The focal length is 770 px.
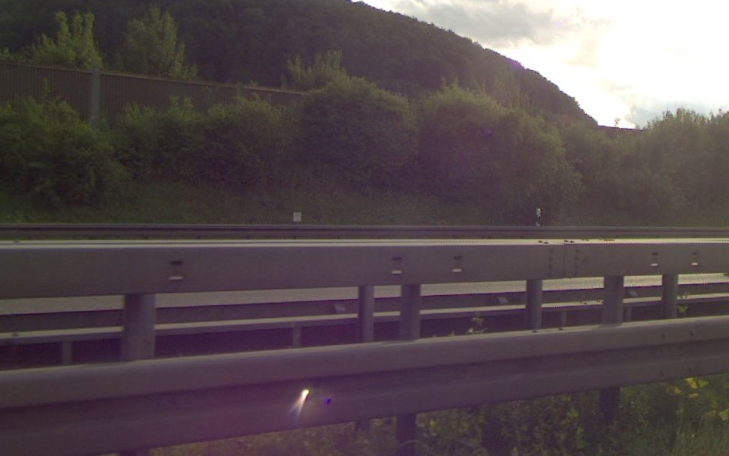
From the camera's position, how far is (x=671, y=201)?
31.9 meters

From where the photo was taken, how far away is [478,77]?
39.5 m

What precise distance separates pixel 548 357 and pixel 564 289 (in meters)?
2.34

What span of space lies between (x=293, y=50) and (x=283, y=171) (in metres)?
9.49

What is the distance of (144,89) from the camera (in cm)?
2796

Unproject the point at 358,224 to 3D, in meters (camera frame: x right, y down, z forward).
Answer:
(-0.13, -0.10, 22.67)

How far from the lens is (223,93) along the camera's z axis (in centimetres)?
2920

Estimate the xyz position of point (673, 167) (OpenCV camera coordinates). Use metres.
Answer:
(14.24, -2.67, 34.27)

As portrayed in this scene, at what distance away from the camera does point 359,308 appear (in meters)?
4.89

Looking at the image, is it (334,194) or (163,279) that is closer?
(163,279)

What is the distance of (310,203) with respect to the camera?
26330mm

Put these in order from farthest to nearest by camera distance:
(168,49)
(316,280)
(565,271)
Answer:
(168,49)
(565,271)
(316,280)

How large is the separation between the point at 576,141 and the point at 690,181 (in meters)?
6.80

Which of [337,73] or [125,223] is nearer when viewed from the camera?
[125,223]

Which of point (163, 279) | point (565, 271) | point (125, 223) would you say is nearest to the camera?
point (163, 279)

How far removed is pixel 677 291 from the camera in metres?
6.25

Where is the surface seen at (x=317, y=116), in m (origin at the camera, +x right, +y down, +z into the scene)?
(-1.62, -3.77, 27.28)

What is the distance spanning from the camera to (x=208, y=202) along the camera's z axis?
24.8m

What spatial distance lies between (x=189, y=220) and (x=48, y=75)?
747cm

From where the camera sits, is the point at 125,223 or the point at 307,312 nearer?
the point at 307,312

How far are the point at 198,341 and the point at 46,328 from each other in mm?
807

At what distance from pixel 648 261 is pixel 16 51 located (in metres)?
30.3

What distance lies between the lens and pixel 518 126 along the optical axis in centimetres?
2982
